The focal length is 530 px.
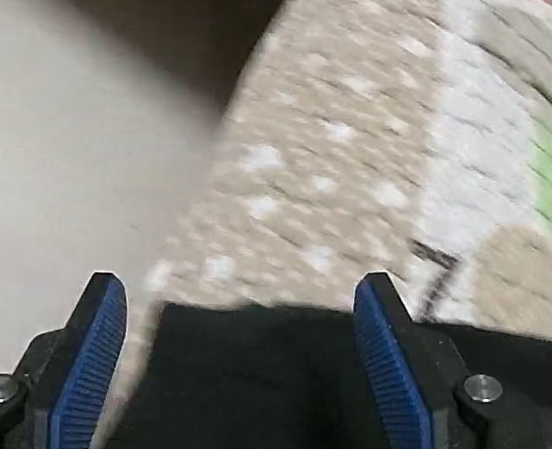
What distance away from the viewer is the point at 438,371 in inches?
3.39

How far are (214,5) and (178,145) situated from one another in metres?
0.201

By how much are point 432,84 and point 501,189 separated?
2.40 inches

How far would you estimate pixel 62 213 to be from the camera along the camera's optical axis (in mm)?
468

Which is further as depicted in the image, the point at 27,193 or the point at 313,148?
the point at 27,193

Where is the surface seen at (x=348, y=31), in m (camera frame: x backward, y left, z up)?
(-0.263, -0.039, 0.100)

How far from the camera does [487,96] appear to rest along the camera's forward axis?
0.256m

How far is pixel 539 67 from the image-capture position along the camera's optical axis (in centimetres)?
29.0

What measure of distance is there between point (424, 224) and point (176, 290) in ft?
0.336

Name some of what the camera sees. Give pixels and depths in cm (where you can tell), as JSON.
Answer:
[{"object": "quilted patchwork blanket", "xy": [501, 117], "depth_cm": 25.4}, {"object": "black pants", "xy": [268, 437]}]

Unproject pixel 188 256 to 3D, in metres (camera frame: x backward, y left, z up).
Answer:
(-0.211, 0.035, -0.013)

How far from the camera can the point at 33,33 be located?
0.488m

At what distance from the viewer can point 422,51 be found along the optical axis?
253 mm

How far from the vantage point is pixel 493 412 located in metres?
0.073

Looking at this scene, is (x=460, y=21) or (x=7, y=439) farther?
(x=460, y=21)

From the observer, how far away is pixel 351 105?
236 millimetres

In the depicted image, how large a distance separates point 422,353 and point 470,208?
5.87 inches

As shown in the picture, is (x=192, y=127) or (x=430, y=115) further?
(x=192, y=127)
